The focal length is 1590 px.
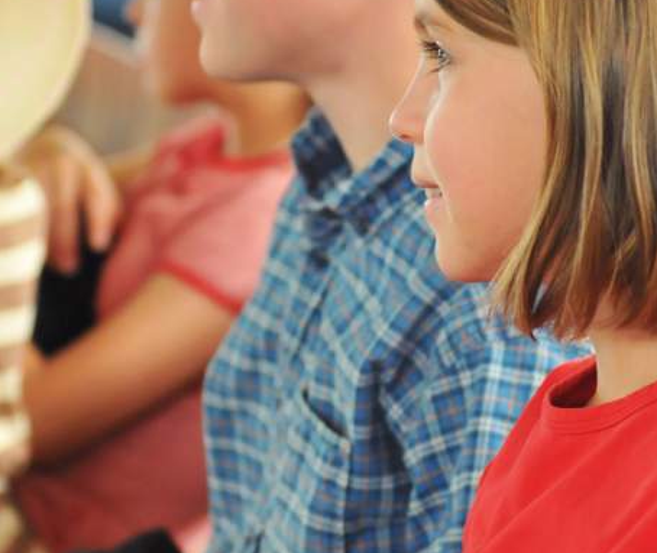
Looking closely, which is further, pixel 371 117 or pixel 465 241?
pixel 371 117

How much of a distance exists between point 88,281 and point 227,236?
31 cm

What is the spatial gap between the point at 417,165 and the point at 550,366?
164mm

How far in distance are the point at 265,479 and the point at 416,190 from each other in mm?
244

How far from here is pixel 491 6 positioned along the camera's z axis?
73 centimetres

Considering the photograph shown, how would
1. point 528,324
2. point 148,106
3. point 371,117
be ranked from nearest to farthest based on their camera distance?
point 528,324 → point 371,117 → point 148,106

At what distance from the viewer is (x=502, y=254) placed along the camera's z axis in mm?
764

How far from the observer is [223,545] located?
117 cm

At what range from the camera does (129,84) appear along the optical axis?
8.75ft

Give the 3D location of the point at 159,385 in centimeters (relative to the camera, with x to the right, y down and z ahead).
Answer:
(-16, 11, 155)

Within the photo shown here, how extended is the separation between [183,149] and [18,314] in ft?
1.25

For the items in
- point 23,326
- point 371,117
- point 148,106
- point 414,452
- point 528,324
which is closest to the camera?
point 528,324

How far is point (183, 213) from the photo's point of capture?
5.41 ft

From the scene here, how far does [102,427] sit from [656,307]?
0.97m

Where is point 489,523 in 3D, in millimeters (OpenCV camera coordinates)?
(77, 118, 767)

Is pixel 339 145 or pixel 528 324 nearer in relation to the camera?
pixel 528 324

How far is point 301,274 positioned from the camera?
1130 millimetres

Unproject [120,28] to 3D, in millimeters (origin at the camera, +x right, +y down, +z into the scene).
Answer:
(-443, -529, 3359)

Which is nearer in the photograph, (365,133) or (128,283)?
(365,133)

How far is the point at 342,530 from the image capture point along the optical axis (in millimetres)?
959

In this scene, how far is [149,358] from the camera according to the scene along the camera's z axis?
5.01 ft

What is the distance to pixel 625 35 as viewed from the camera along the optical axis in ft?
2.20

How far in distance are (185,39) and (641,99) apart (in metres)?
1.13
